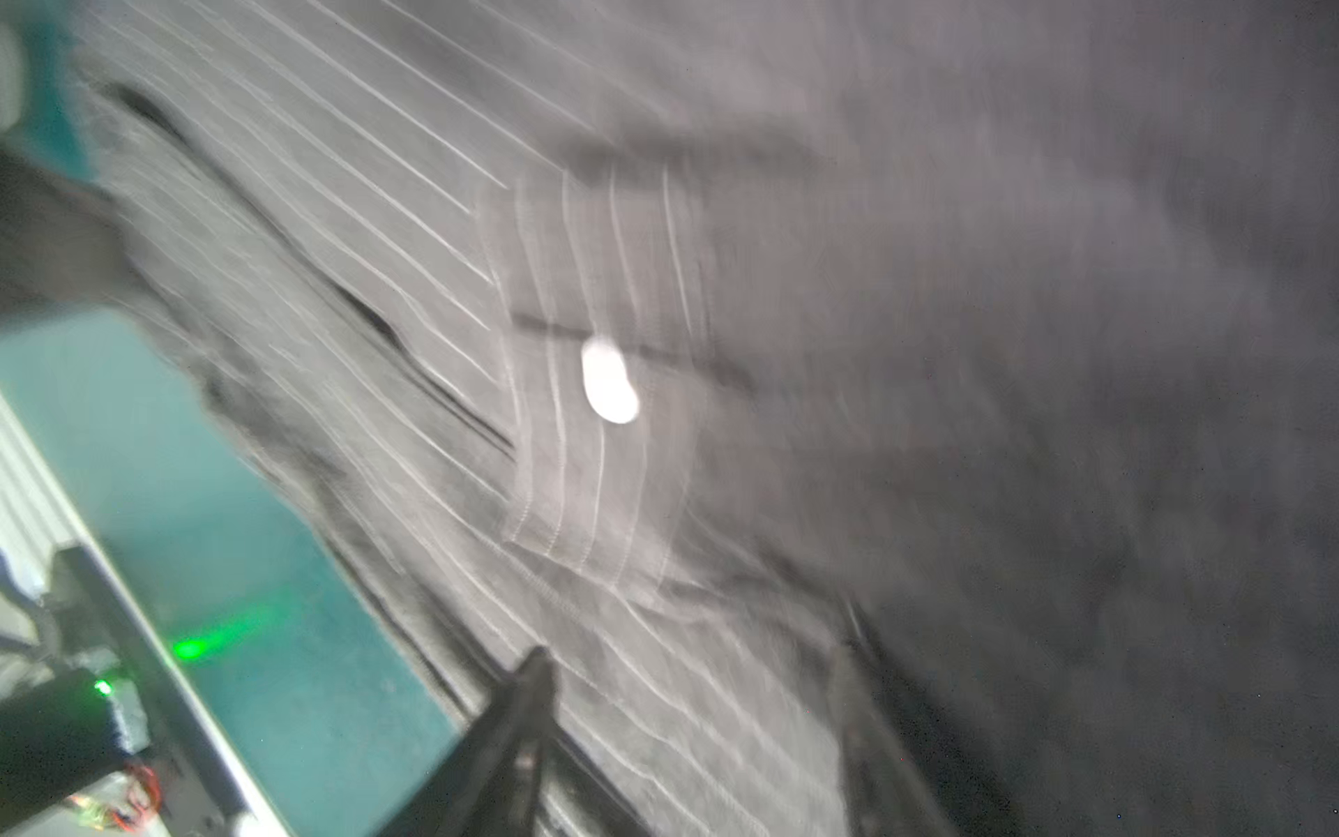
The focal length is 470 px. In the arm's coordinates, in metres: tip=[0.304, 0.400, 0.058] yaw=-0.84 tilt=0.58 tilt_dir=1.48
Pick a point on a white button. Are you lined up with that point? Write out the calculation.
White button: pixel (608, 381)
Spot straight below the gripper: (716, 613)
Gap right in the image ≈ -0.029 m
Gap up in the image ≈ 0.056 m
Image right, in the arm's axes = (cos(yaw), sin(yaw)) = (cos(-0.84), sin(-0.84)) = (0.667, -0.745)
Image up, in the arm's axes = (-sin(yaw), cos(yaw)) = (0.745, 0.667)
Move = gap right × image right + gap up × image up = -0.029 × (0.667, -0.745) + 0.056 × (0.745, 0.667) = (0.022, 0.059) m
Target = tip + move = (0.304, 0.400) + (0.022, 0.059) = (0.326, 0.459) m
Length of the move = √(0.022² + 0.059²) = 0.063 m
Lined up (within 0.02 m)? 0.063 ≥ 0.02, so no
